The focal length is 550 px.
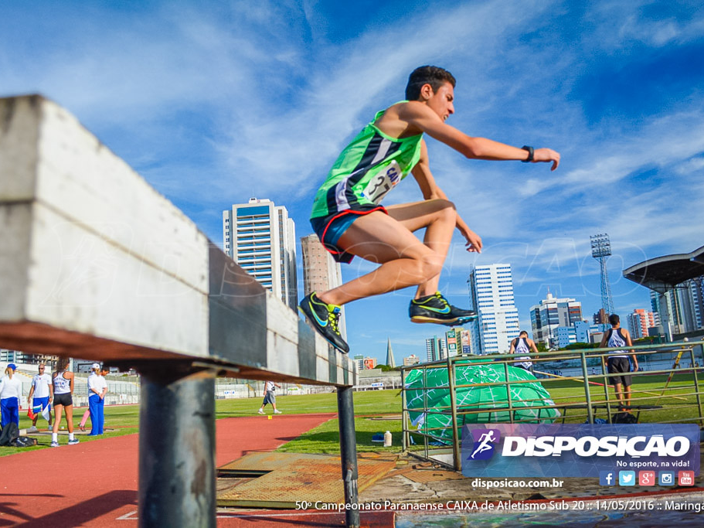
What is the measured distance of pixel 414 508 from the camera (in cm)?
488

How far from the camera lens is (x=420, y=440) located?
10480 millimetres

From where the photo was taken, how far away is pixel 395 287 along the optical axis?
2277 mm

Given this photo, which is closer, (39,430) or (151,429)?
(151,429)

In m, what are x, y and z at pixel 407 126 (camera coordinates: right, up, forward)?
(0.23, 0.57, 2.26)

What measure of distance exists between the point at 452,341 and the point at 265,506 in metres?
3.15

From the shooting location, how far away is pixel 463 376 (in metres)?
9.49

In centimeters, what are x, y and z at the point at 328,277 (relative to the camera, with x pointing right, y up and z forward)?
(-12, -7, 270)

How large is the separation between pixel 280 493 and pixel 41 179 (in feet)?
18.6

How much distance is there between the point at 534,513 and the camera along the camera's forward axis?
4.57 m

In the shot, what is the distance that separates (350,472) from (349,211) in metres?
2.56

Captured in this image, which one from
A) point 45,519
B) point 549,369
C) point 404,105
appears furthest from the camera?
point 549,369

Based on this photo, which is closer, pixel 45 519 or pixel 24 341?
pixel 24 341

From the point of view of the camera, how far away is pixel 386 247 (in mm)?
2208

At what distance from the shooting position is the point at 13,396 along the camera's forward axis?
453 inches

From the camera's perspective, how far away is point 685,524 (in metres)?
3.97

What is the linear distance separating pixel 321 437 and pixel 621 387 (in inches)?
228

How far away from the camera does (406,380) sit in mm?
11313

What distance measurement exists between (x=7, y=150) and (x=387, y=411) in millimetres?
19780

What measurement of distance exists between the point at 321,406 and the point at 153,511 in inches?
1186

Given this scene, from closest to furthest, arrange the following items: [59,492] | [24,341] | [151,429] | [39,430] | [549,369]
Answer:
[24,341] → [151,429] → [59,492] → [39,430] → [549,369]

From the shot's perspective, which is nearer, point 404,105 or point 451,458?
point 404,105

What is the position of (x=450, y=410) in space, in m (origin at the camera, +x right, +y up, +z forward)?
(1.28, -1.91, 7.17)
